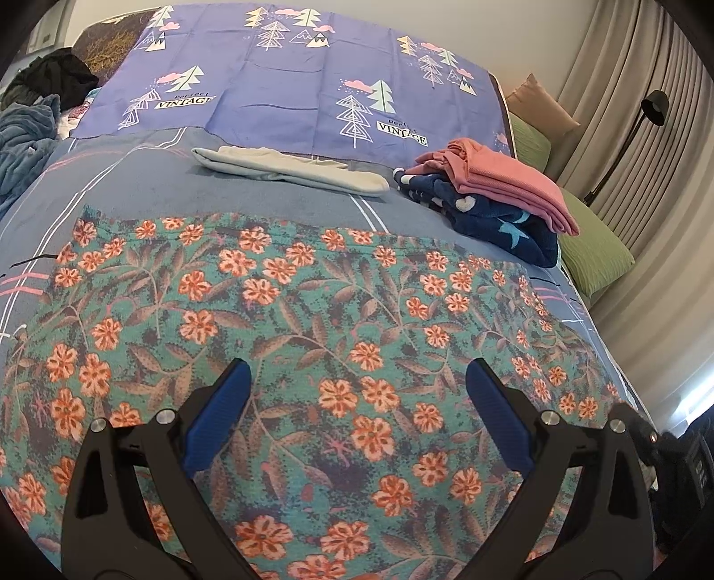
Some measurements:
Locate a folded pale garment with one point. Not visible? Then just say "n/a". (290, 169)
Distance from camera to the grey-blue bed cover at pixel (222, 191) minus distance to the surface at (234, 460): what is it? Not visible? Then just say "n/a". 131 millimeters.
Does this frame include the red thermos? Nope.
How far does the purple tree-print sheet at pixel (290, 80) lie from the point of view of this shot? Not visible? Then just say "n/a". 598 millimeters.
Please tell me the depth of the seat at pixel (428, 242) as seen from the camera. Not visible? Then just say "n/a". n/a
